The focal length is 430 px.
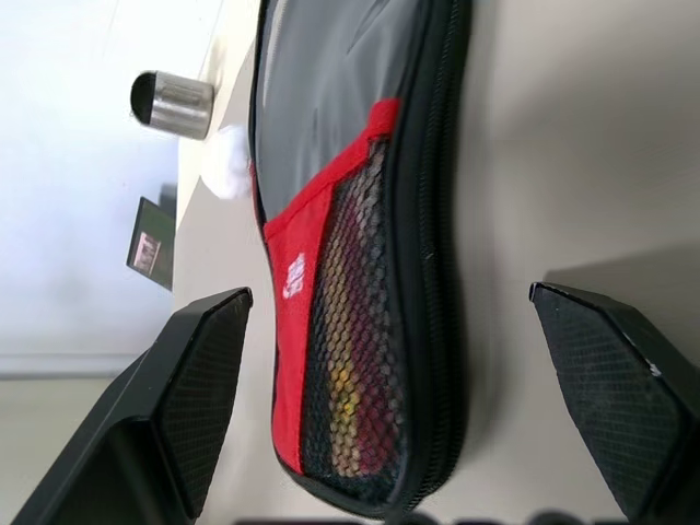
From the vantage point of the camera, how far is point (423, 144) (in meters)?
0.120

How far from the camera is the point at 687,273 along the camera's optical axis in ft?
0.272

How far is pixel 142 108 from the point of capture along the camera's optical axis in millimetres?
526

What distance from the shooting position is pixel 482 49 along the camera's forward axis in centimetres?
12.4

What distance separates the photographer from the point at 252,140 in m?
0.268

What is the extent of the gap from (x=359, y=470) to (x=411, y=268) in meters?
0.057

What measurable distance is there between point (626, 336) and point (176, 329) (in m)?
0.075

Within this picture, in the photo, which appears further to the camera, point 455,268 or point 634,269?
point 455,268

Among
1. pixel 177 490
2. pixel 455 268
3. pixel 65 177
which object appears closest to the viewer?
pixel 177 490

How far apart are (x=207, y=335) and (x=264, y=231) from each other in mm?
160

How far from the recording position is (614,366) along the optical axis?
0.072 metres

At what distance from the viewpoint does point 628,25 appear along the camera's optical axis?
0.092 meters

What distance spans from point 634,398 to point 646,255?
34mm

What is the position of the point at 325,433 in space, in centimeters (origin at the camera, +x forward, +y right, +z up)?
(13.8, -0.6, -5.5)

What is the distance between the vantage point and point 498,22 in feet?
0.396

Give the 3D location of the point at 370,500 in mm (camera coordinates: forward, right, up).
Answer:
(115, 7, -64)

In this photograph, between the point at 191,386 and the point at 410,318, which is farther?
the point at 410,318

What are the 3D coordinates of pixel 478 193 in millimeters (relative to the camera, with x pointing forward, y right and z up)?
(120, 37, 19)

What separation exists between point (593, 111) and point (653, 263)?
36 millimetres

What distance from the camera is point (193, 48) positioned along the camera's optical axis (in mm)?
690

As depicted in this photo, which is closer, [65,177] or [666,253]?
[666,253]

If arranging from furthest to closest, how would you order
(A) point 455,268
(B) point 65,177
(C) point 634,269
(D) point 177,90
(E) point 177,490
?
(B) point 65,177 → (D) point 177,90 → (A) point 455,268 → (C) point 634,269 → (E) point 177,490
